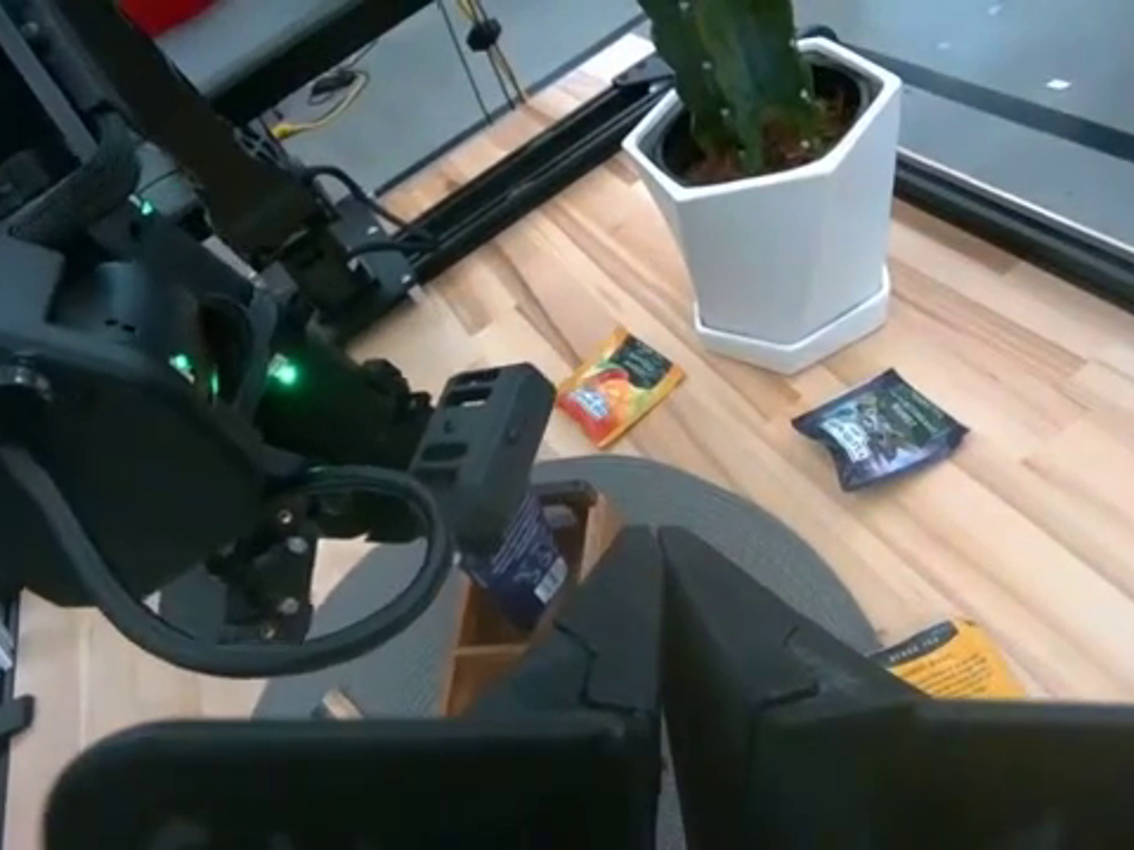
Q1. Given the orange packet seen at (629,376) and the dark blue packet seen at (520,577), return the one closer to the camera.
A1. the dark blue packet

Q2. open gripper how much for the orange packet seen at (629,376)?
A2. around 7.3 centimeters

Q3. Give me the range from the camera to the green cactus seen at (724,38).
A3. around 35.2 centimeters

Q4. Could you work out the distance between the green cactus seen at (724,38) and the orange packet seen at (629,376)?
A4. around 21.9 centimeters

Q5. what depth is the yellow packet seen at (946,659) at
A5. around 33.2 centimeters

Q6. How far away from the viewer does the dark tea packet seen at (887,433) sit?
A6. around 40.9 centimeters

